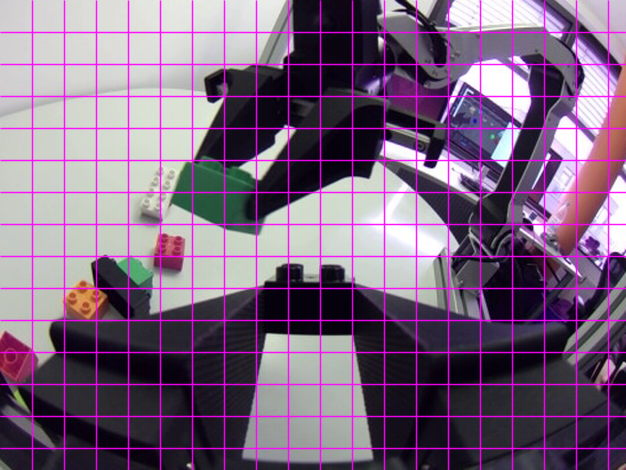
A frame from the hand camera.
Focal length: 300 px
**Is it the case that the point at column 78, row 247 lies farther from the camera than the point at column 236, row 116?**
Yep

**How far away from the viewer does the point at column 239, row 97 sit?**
That's 14.1 cm.

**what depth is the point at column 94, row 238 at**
The depth is 26.0 cm.

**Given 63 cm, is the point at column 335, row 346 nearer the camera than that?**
Yep

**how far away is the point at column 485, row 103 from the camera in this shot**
146.0 cm or so.

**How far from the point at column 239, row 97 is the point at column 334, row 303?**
About 11.4 cm apart.

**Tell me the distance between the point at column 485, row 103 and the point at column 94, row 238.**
Just about 193.9 cm.

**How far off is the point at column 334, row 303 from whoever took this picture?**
Estimated at 10.1 cm.

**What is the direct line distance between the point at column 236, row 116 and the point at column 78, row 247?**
Around 24.4 cm.

